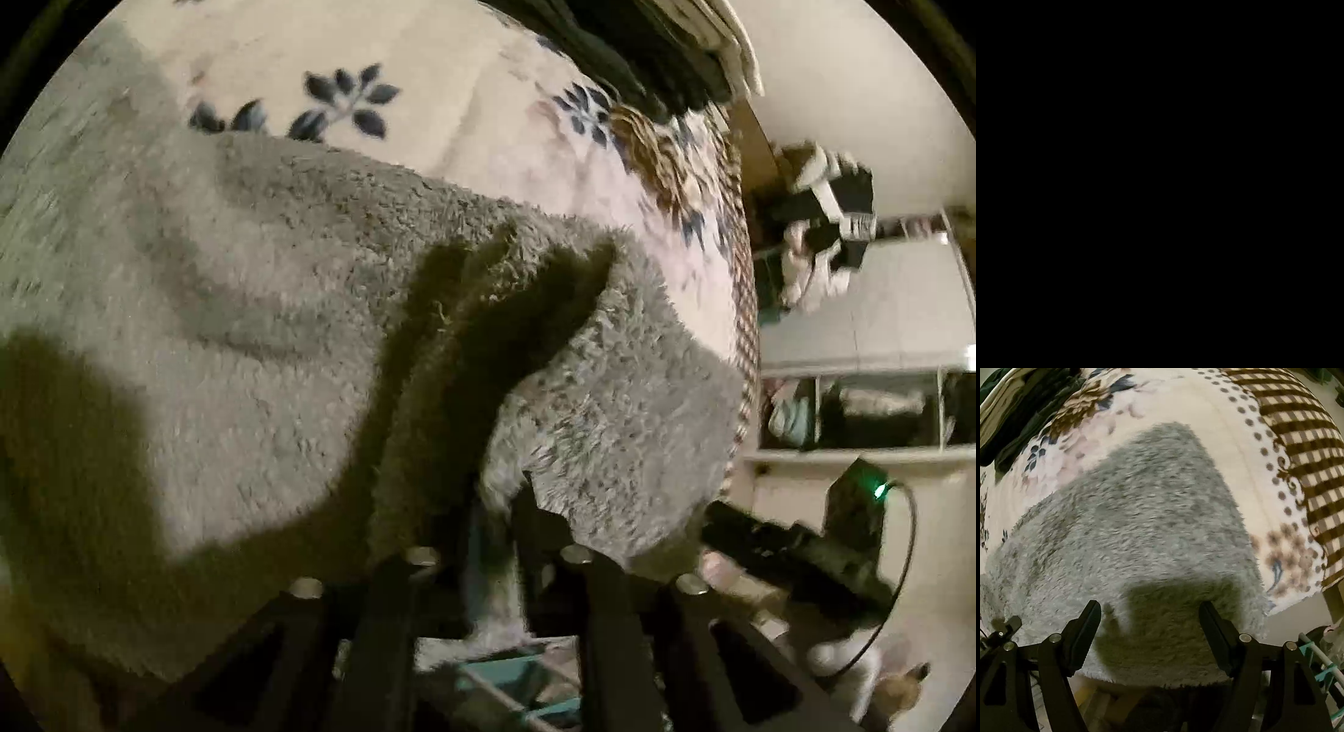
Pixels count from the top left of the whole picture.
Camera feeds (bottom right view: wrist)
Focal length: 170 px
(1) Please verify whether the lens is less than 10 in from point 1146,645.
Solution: yes
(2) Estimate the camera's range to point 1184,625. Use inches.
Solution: 5
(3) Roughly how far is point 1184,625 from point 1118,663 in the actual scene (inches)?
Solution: 3
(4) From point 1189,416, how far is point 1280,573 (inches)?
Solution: 8
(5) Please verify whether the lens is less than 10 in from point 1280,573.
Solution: yes
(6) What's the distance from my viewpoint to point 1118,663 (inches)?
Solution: 6
